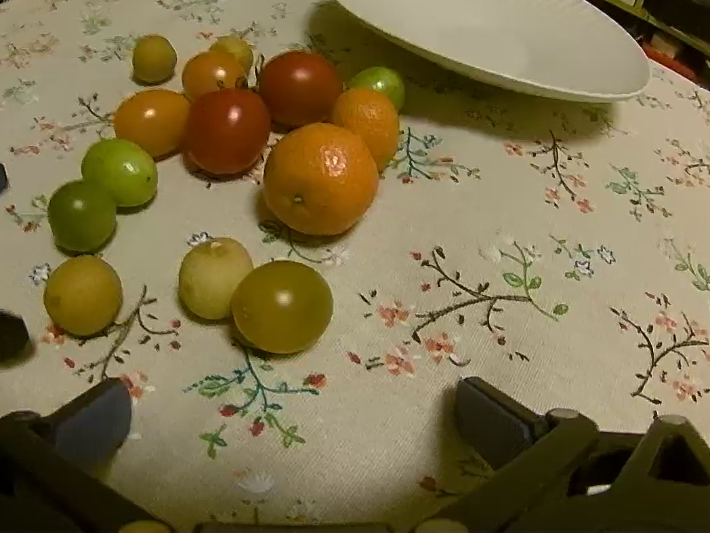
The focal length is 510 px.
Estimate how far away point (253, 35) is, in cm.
29.4
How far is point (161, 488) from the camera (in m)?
0.130
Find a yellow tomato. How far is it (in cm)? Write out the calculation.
Location: (281, 306)
Edge pixels: (234, 294), (330, 321)
Span in pixels = √((330 − 234)² + (321 − 294)²) = 100 px
Physical span ≈ 3.0 cm
Distance = focal length × physical span ÷ span in pixels = 510 × 3.0 ÷ 100 = 15.3 cm
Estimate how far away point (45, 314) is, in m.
0.168
